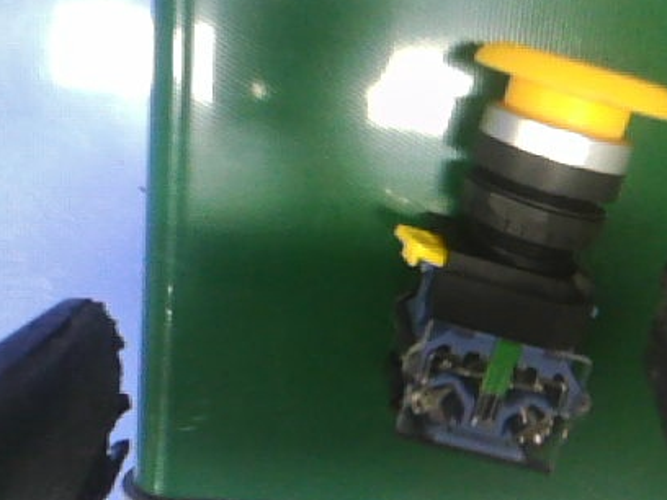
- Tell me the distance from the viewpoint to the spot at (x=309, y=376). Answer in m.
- 0.183 meters.
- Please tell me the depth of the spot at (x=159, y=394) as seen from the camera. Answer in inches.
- 7.3 inches.
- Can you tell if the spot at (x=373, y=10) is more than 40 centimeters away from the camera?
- No.
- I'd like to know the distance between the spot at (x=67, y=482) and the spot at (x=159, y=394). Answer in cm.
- 8.9 centimeters.
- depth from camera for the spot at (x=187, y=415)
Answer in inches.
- 7.3 inches.
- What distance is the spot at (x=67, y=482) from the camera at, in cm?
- 9.7 centimeters.
